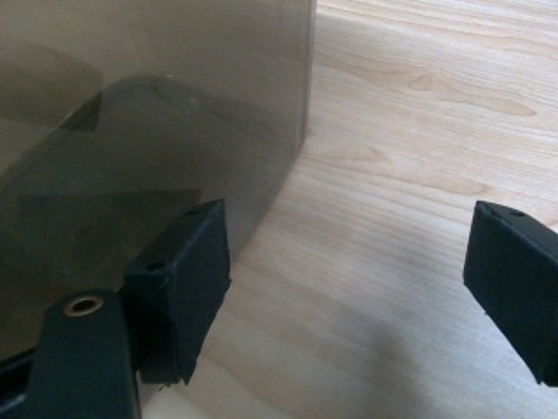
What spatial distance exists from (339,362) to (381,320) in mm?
21

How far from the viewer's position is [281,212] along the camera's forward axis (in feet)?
0.529

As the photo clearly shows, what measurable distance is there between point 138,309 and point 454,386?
0.332ft

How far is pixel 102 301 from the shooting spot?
0.227ft

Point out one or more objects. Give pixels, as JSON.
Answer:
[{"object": "box wall", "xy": [115, 131]}]

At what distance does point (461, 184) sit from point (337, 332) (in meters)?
0.085

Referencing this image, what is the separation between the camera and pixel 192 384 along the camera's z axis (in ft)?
0.416

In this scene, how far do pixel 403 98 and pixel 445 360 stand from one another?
0.428 ft

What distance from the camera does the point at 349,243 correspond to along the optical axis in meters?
0.150

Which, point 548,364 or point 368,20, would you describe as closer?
point 548,364

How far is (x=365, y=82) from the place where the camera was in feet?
0.667

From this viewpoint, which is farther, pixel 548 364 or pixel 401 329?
pixel 401 329

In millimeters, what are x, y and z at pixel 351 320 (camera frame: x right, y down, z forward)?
(26, 39, 132)

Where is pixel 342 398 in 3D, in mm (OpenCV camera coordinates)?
(20, 60, 119)

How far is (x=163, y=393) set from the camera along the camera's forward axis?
0.415 feet

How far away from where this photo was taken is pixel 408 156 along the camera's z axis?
17.1cm

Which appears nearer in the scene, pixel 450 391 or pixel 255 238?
pixel 450 391

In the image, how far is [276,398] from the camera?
12.1cm
